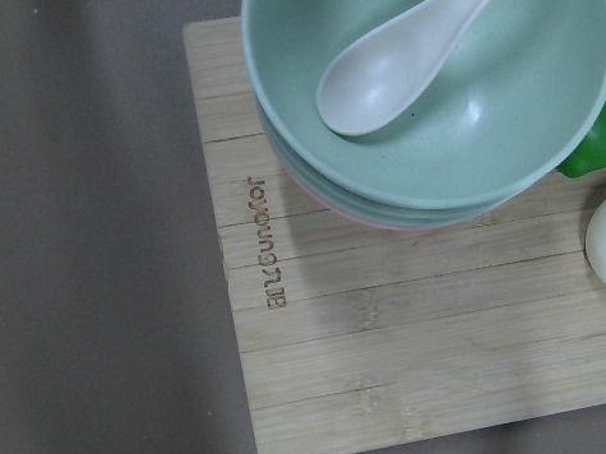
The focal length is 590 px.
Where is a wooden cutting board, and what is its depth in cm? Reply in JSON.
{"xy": [382, 339], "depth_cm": 32.0}
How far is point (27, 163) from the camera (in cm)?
31.6
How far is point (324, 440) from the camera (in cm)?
32.0
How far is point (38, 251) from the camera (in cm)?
31.6
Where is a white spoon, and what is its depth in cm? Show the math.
Position in the image: (379, 75)
Edges: (396, 17), (440, 68)
Size in pixels = sqrt((440 - 396)**2 + (68 - 17)**2) = 67 px
True size ~ 2.8 cm
Depth = focal length * true size / size in pixels = 590 * 2.8 / 67 = 24.7 cm
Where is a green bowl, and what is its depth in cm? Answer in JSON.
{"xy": [514, 98], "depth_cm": 25.6}
